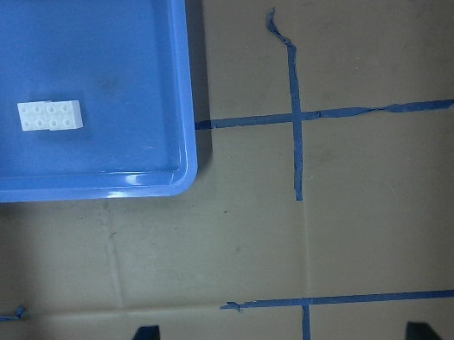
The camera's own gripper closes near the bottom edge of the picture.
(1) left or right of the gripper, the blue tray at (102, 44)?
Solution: left
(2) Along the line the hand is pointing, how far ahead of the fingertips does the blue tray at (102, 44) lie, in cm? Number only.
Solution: 31.3
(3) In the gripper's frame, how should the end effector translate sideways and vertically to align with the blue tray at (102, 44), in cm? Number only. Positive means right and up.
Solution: -18.2, 19.3
